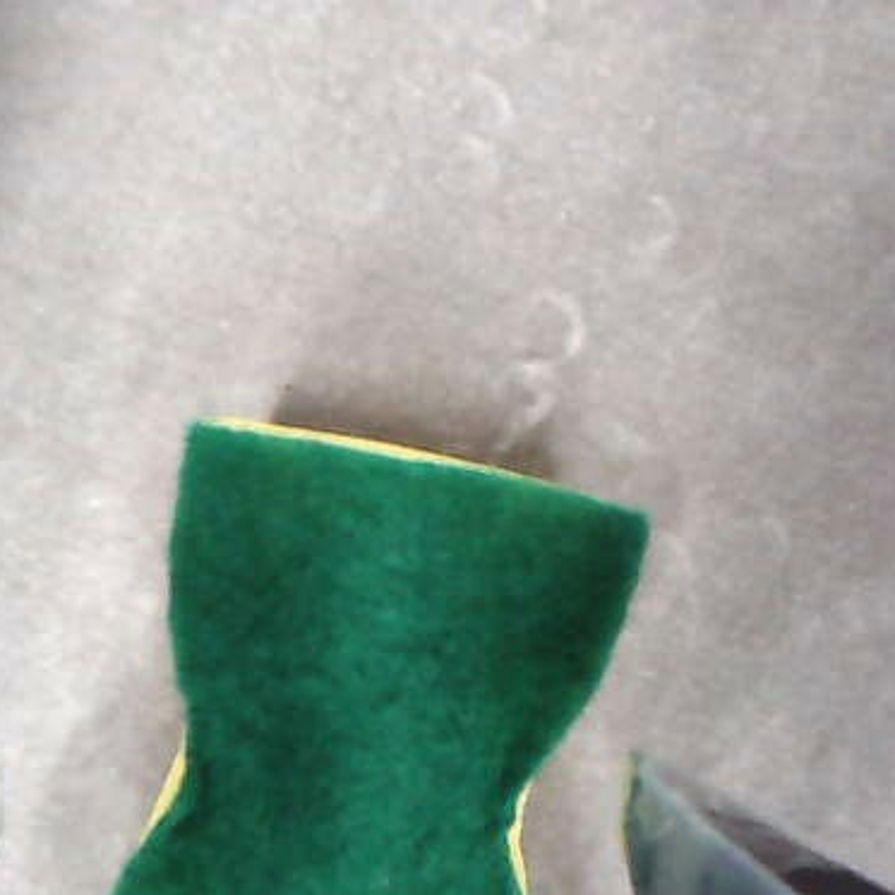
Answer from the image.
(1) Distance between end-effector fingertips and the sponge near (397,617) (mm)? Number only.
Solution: 29
